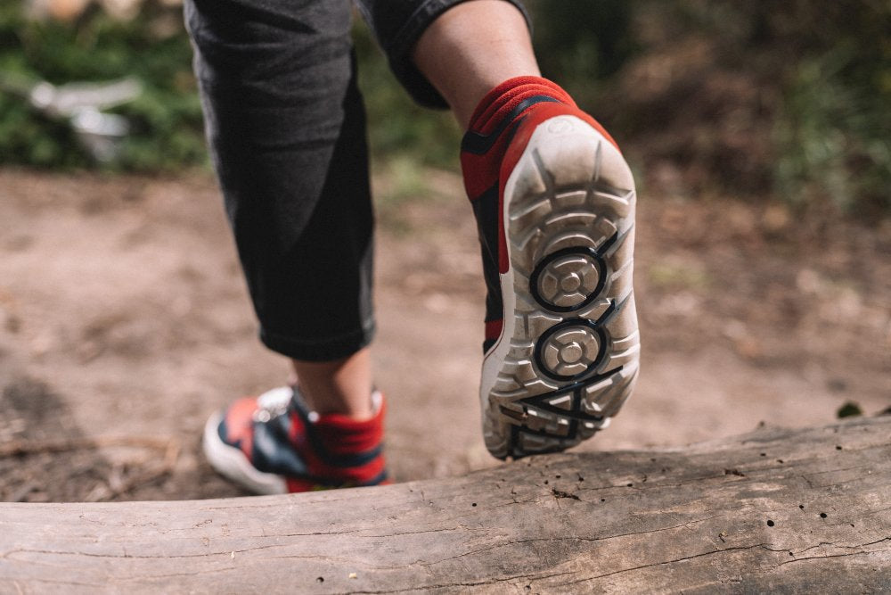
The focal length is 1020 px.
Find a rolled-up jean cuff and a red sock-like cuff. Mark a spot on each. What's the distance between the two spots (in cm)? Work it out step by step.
Rolled-up jean cuff: pixel (320, 345), depth ≈ 100.5 cm
Red sock-like cuff: pixel (512, 100), depth ≈ 84.9 cm
Offset in the image plane ≈ 27.7 cm
Depth offset = 100.5 − 84.9 = 15.6 cm
Total distance = √(offset in the image plane² + depth offset²) = √(27.7² + 15.6²) = 31.8 cm
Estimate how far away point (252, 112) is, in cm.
91.6
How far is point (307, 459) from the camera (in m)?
1.174
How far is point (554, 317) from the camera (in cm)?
86.0
